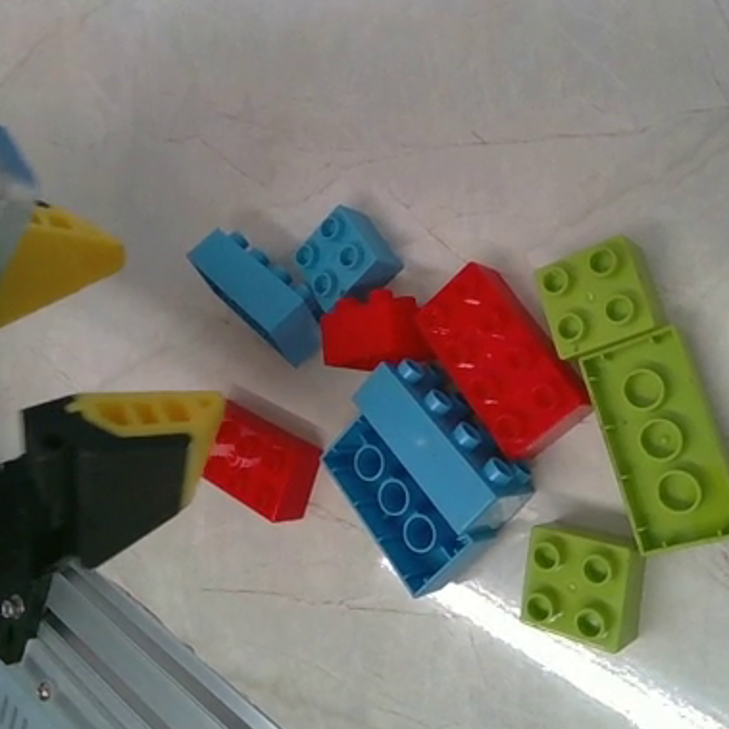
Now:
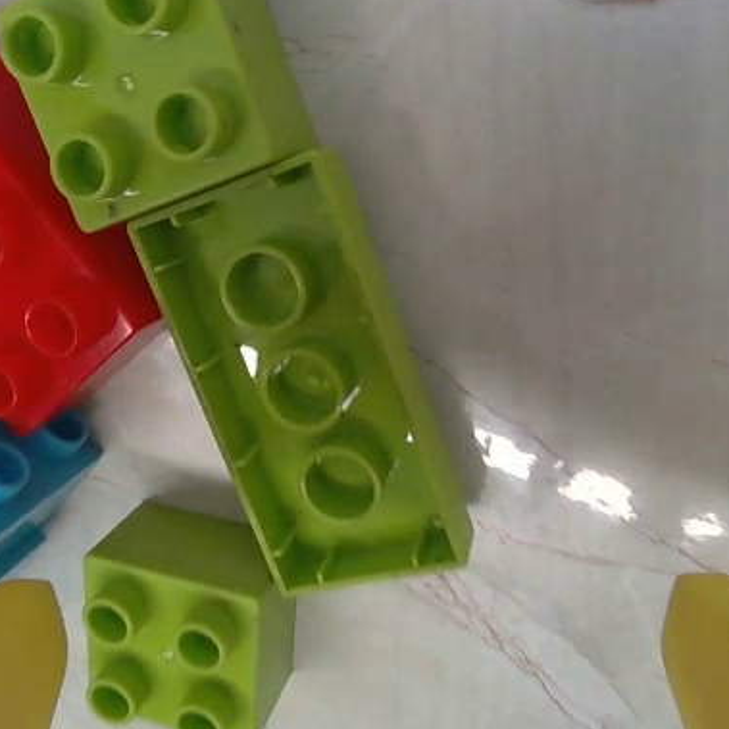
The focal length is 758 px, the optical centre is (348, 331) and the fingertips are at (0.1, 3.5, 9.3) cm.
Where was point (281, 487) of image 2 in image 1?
[643, 498]
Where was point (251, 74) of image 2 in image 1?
[645, 292]
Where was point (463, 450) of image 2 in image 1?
out of view
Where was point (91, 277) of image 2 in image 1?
[559, 381]
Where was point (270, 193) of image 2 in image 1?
[650, 344]
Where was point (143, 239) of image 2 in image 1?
[585, 365]
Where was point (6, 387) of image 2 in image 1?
[509, 432]
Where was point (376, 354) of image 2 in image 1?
[698, 423]
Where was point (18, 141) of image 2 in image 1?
[531, 323]
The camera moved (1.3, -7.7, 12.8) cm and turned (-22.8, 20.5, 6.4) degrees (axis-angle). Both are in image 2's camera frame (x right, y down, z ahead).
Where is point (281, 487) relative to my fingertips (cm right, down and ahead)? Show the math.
Same point in image 1: (643, 498)
Lens distortion: small
Without the rotation = (643, 498) rotated by (22.8, -20.5, -6.4) degrees = (354, 172)
Shift in y = 172 - 487 = -315 px
Pixels from centre = 172 - 331 = -159 px
Depth = (focal length × move down - pixels from centre × move ahead) / shift = (758 × (-7.7) - (-159) × 12.8) / (-315) = (-5836.6 - (-2035.2)) / (-315) = -3801.4 / (-315) = 12.1 cm
Right of the camera = (x - centre x) × depth / focal length = (281 - 348) × 12.1 / 758 = -1.1 cm
Down from the camera = (y - centre y) × depth / focal length = (487 - 331) × 12.1 / 758 = 2.5 cm
Offset = (right, down, depth) - fingertips = (-1.1, 2.5, 12.1) - (0.1, 3.5, 9.3) = (-1.2, -1.0, 2.8) cm
Would the fingertips close on that exact spot? no
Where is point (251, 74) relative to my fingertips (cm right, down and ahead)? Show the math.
Same point in image 1: (645, 292)
Lens distortion: small
Without the rotation = (645, 292) rotated by (22.8, -20.5, -6.4) degrees = (349, -42)
Shift in y = -42 - 74 = -116 px
Pixels from centre = -42 - 331 = -373 px
Depth = (focal length × move down - pixels from centre × move ahead) / shift = (758 × (-7.7) - (-373) × 12.8) / (-116) = (-5836.6 - (-4774.4)) / (-116) = -1062.2 / (-116) = 9.2 cm
Right of the camera = (x - centre x) × depth / focal length = (251 - 348) × 9.2 / 758 = -1.2 cm
Down from the camera = (y - centre y) × depth / focal length = (74 - 331) × 9.2 / 758 = -3.1 cm
Offset = (right, down, depth) - fingertips = (-1.2, -3.1, 9.2) - (0.1, 3.5, 9.3) = (-1.3, -6.6, -0.1) cm
Would the fingertips close on that exact spot? no
